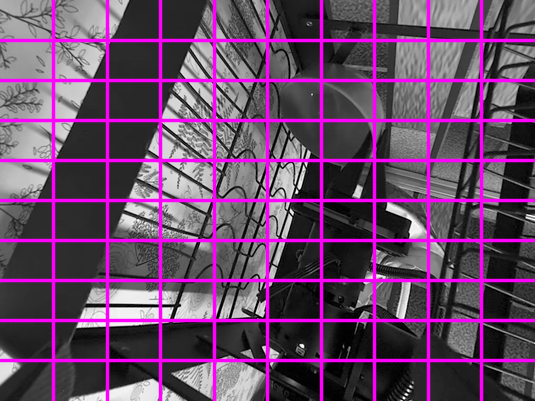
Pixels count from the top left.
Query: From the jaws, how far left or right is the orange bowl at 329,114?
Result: 9.3 centimetres right.
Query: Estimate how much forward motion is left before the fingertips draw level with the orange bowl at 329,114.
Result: Roughly 27.7 centimetres.
